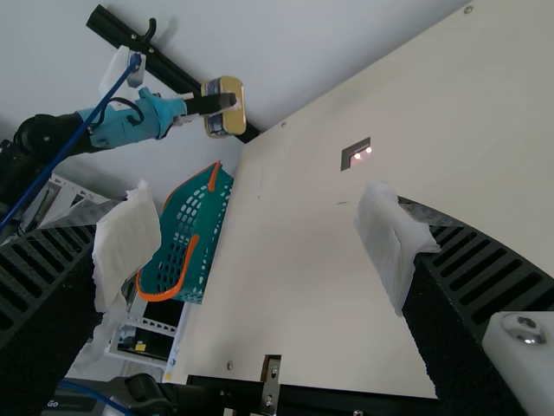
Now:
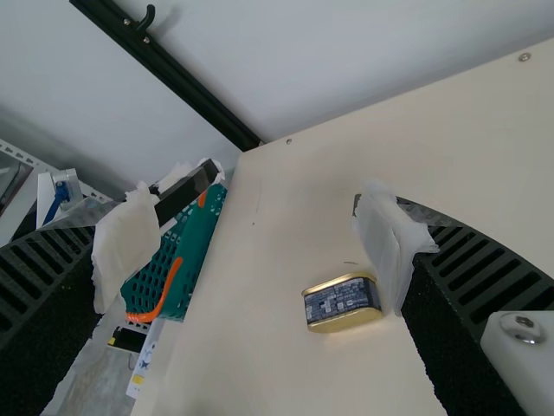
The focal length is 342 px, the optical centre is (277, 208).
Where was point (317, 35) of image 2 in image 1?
[294, 23]
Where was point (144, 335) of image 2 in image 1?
[171, 338]
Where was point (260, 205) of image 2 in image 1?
[263, 181]
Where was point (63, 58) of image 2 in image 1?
[82, 80]
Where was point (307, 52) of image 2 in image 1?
[288, 40]
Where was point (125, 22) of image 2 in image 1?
[132, 36]
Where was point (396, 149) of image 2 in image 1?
[372, 106]
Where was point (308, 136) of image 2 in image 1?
[299, 116]
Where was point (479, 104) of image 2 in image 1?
[436, 54]
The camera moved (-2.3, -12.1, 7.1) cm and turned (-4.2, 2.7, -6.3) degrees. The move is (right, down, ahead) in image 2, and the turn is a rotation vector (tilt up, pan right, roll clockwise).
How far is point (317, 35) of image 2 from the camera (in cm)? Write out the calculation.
Same point in image 1: (294, 23)
Lens distortion: small
With the camera's turn undone = (294, 23) rotated by (4.2, -2.7, 6.3) degrees = (301, -8)
Shift in y = -8 - 35 = -43 px
Pixels from centre = -8 - 208 = -216 px
Depth = (focal length * move down - pixels from centre * move ahead) / shift = (342 * (-12.1) - (-216) * 7.1) / (-43) = (-4138.2 - (-1533.6)) / (-43) = -2604.6 / (-43) = 60.6 cm
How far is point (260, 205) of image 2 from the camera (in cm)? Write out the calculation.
Same point in image 1: (263, 181)
Lens distortion: small
With the camera's turn undone = (263, 181) rotated by (4.2, -2.7, 6.3) degrees = (251, 153)
Shift in y = 153 - 205 = -52 px
Pixels from centre = 153 - 208 = -55 px
Depth = (focal length * move down - pixels from centre * move ahead) / shift = (342 * (-12.1) - (-55) * 7.1) / (-52) = (-4138.2 - (-390.5)) / (-52) = -3747.7 / (-52) = 72.1 cm
